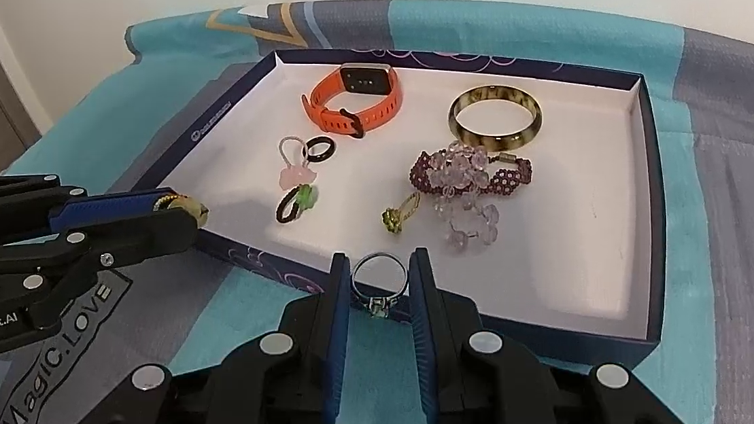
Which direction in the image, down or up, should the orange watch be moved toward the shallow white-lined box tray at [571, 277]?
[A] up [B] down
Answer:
B
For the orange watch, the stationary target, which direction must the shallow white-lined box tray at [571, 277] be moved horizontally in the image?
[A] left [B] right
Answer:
A
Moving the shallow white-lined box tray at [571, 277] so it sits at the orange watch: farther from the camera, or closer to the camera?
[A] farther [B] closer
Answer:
A
